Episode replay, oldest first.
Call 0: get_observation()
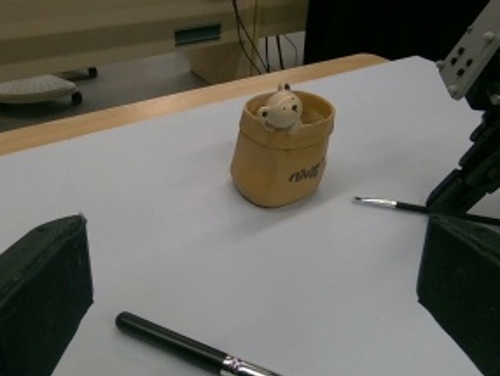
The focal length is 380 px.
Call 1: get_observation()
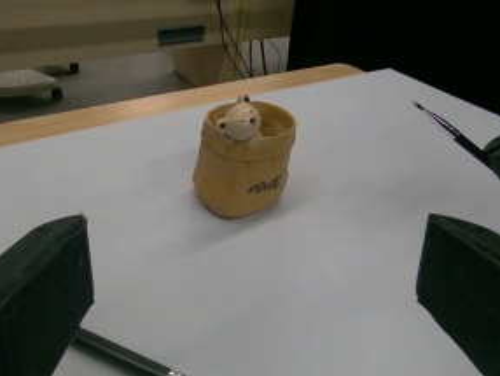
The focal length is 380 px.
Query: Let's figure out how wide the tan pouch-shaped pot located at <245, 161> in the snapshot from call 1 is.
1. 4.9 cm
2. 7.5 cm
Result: 2.
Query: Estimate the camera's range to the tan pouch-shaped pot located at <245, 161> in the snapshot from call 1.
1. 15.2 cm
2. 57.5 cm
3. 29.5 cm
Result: 3.
